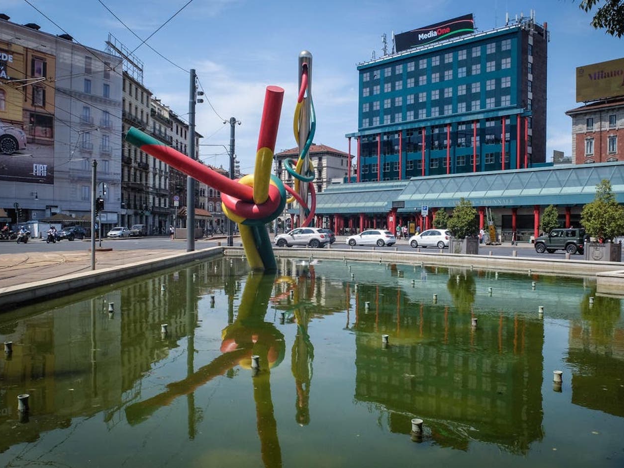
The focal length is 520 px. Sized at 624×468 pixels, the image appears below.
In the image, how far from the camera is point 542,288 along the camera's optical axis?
54.9ft

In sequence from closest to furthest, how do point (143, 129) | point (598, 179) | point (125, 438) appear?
point (125, 438)
point (598, 179)
point (143, 129)

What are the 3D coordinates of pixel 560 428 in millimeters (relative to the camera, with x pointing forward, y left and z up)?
(5368, -2556, -1999)

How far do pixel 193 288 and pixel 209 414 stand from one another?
10590mm

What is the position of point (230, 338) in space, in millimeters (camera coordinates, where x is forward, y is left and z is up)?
(9214, 1437, -1853)

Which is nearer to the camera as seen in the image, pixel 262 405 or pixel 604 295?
pixel 262 405

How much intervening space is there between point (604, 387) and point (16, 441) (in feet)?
22.4

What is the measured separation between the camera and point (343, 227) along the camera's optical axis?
2641 inches

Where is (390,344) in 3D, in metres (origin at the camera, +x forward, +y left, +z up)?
(8.91, -1.34, -1.88)

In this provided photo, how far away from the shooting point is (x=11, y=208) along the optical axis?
5028cm

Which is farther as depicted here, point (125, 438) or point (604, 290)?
point (604, 290)

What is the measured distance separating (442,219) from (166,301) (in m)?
33.0

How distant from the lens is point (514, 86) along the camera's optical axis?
64.1 meters

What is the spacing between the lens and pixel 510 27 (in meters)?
64.3

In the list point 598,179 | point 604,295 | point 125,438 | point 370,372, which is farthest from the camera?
point 598,179

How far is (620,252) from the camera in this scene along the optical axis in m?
24.2

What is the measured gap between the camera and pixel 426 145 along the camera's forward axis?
71.4 meters

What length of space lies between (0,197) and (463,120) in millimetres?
53111

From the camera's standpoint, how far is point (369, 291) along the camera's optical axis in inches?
613

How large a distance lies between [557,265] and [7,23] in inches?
1991

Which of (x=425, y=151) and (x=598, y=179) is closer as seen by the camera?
(x=598, y=179)

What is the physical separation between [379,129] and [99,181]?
1545 inches

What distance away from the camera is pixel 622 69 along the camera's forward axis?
5492 centimetres
